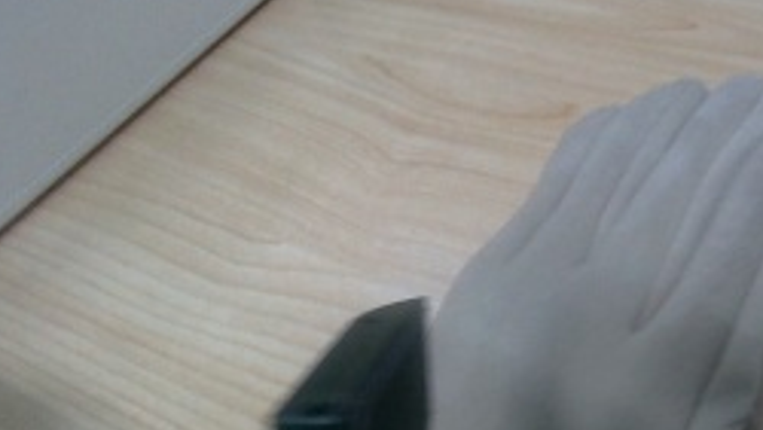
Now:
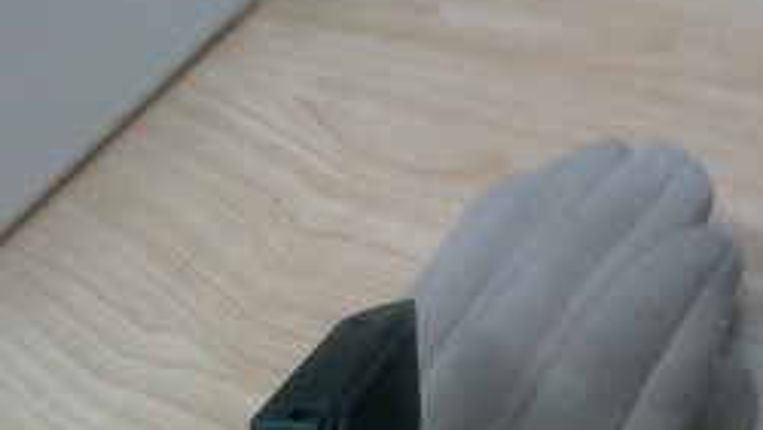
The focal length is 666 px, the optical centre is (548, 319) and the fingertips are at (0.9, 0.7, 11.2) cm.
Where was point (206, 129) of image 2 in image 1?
[270, 80]
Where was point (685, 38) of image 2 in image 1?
[705, 19]
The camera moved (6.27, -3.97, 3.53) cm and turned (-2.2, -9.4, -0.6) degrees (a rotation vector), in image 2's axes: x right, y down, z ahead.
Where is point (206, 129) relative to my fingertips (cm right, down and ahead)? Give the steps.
Same point in image 1: (270, 80)
Lens distortion: small
With the camera's turn undone = (270, 80) rotated by (2.2, 9.4, 0.6) degrees = (391, 62)
Shift in x = 391 − 206 = 185 px
Pixels from centre = 391 − 548 = -157 px
Depth = (focal length × move right − pixels from centre × move ahead) ÷ shift = (666 × 6.27 − (-157) × 3.53) ÷ 185 = (4175.82 − (-554.21)) ÷ 185 = 4730.03 ÷ 185 = 25.6 cm
Right of the camera ≈ -13.3 cm
Down from the camera ≈ -7.4 cm
From the fingertips = (right, down, depth) − fingertips = (-13.3, -7.4, 25.6) − (0.9, 0.7, 11.2) = (-14.2, -8.1, 14.4) cm
If I closed now, would that point be between the fingertips? no
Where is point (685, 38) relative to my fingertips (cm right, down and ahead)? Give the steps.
Same point in image 1: (705, 19)
Lens distortion: small
With the camera's turn undone = (705, 19) rotated by (2.2, 9.4, 0.6) degrees = (834, -28)
Shift in x = 834 − 685 = 149 px
Pixels from centre = 834 − 548 = 286 px
Depth = (focal length × move right − pixels from centre × move ahead) ÷ shift = (666 × 6.27 − 286 × 3.53) ÷ 149 = (4175.82 − 1009.58) ÷ 149 = 3166.24 ÷ 149 = 21.2 cm
Right of the camera = (x − centre x) × depth ÷ focal length = (685 − 548) × 21.2 ÷ 666 = 4.4 cm
Down from the camera = (y − centre y) × depth ÷ focal length = (38 − 319) × 21.2 ÷ 666 = -8.9 cm
From the fingertips = (right, down, depth) − fingertips = (4.4, -8.9, 21.2) − (0.9, 0.7, 11.2) = (3.5, -9.6, 10.0) cm
If I closed now, would that point be between the fingertips? no
